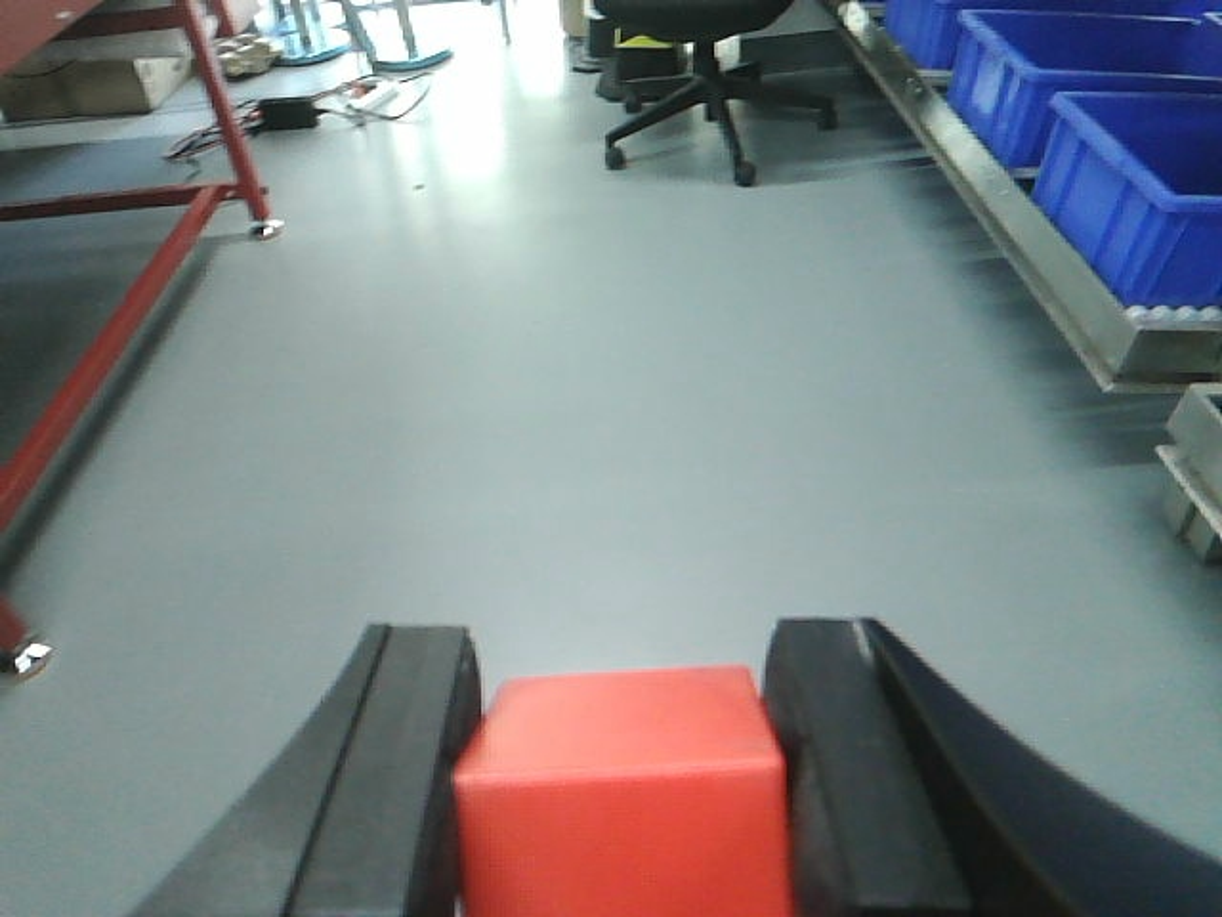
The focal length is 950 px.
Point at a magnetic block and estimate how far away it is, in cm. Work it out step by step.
Location: (625, 805)
Opposite edges: (456, 806), (784, 789)
Size in pixels = √((784 − 456)² + (806 − 789)²) = 328 px
Actual size ≈ 3.5 cm
Depth = focal length × actual size ÷ size in pixels = 950 × 3.5 ÷ 328 = 10.1 cm
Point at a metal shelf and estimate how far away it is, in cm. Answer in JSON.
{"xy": [1012, 230], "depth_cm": 150.9}
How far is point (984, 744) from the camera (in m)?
0.092
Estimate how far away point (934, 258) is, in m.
2.010
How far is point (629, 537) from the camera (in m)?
1.497
